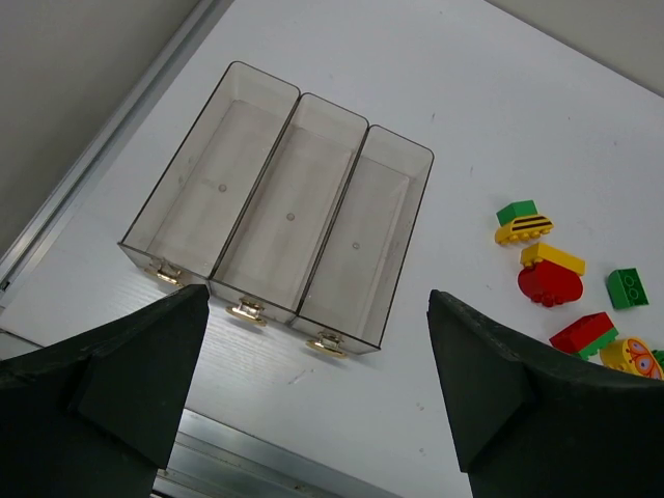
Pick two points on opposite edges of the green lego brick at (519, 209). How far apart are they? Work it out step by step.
True size ~ 4.3 cm
Opposite edges: (498, 217), (534, 205)
Size in pixels = sqrt((534 - 498)**2 + (217 - 205)**2) = 38 px
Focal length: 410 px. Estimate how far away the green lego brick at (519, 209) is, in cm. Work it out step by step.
Depth = focal length * true size / size in pixels = 410 * 4.3 / 38 = 46.4 cm
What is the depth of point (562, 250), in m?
0.51
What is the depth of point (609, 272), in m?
0.52
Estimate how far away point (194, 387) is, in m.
0.37
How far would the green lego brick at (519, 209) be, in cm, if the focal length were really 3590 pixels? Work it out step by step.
Depth = focal length * true size / size in pixels = 3590 * 4.3 / 38 = 406.2 cm
